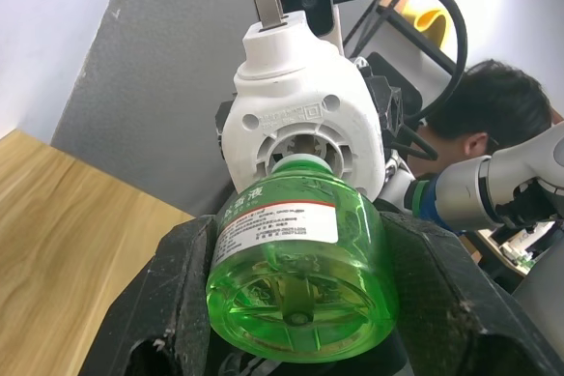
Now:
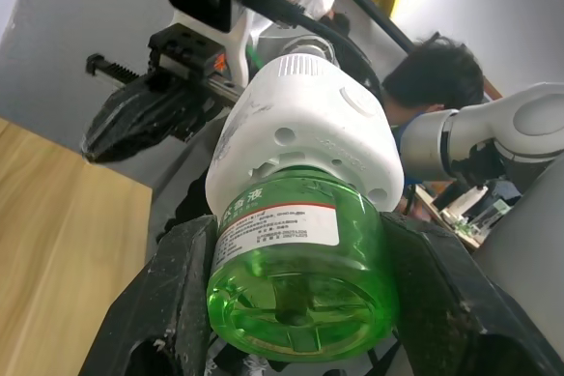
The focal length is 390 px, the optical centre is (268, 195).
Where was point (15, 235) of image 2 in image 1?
[76, 260]
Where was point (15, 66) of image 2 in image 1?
[84, 109]
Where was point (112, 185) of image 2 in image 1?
[163, 215]
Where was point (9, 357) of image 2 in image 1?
[64, 372]
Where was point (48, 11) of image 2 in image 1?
[114, 60]
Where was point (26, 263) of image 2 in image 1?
[83, 286]
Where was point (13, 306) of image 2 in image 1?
[70, 325]
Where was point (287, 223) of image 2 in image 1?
moved
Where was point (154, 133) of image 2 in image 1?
moved
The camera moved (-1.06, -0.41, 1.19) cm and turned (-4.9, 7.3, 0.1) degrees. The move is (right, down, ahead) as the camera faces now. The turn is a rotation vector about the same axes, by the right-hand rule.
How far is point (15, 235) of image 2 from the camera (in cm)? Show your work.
Same point in image 1: (76, 260)
Lens distortion: small
With the camera's turn undone = (76, 260) rotated by (4.9, -7.3, -0.1) degrees = (12, 230)
Shift in y = 230 - 235 = -5 px, too small to triangulate
Estimated depth ≈ 38.8 cm
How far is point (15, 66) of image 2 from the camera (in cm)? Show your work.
Same point in image 1: (84, 109)
Lens distortion: small
With the camera's turn undone = (84, 109) rotated by (4.9, -7.3, -0.1) degrees = (13, 66)
Shift in x = 13 - 15 = -2 px, too small to triangulate
Estimated depth ≈ 65.8 cm
